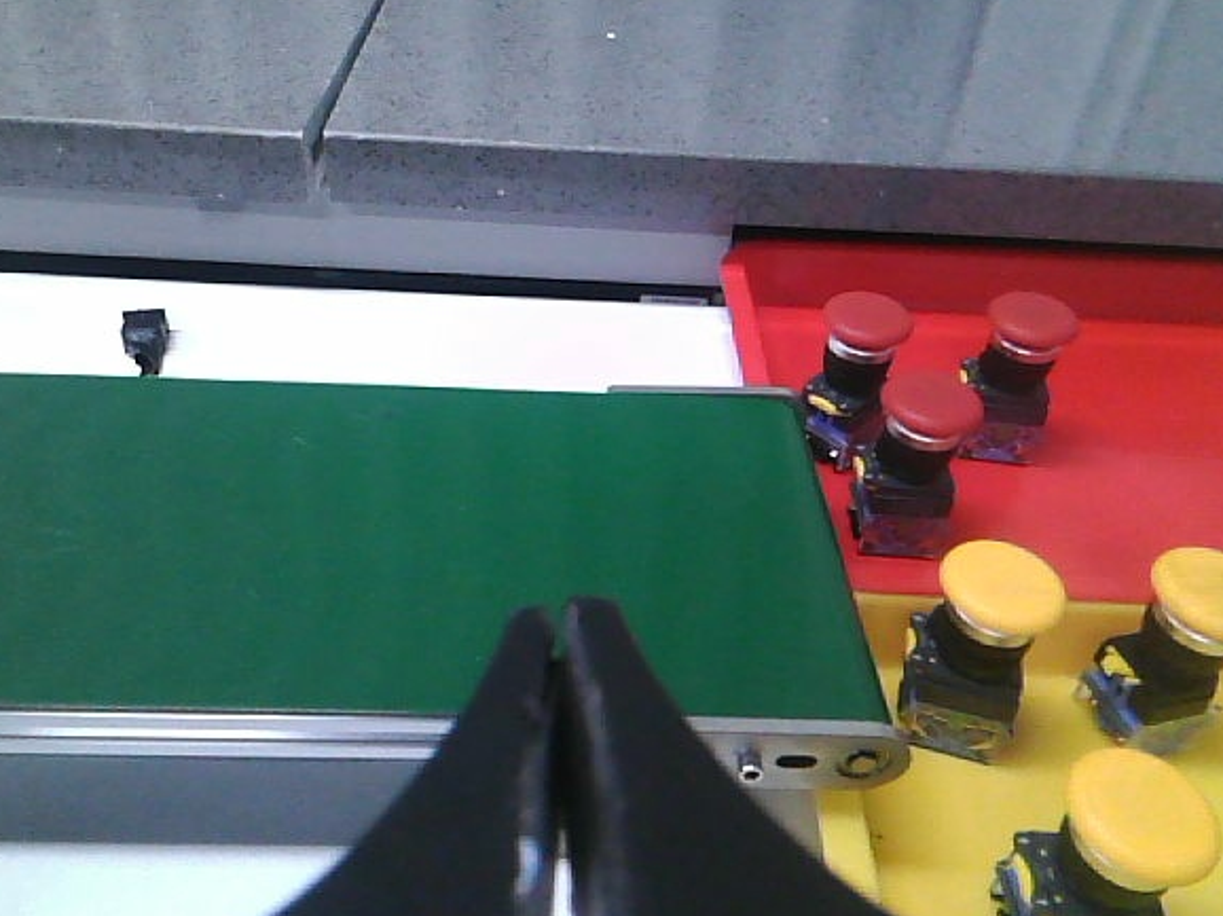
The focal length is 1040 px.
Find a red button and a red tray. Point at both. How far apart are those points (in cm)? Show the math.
Red button: at (868, 320), depth ≈ 44.6 cm
Red tray: at (1133, 479), depth ≈ 48.5 cm
Offset across the image ≈ 15.0 cm
Depth offset = 48.5 − 44.6 = 3.9 cm
Total distance = √(offset across the image² + depth offset²) = √(15.0² + 3.9²) = 15.5 cm
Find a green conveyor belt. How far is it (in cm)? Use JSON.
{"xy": [106, 542], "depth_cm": 34.1}
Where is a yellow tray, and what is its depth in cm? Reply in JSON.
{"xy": [938, 826], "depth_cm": 34.9}
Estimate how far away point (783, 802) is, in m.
0.34
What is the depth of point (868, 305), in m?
0.45
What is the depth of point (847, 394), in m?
0.46
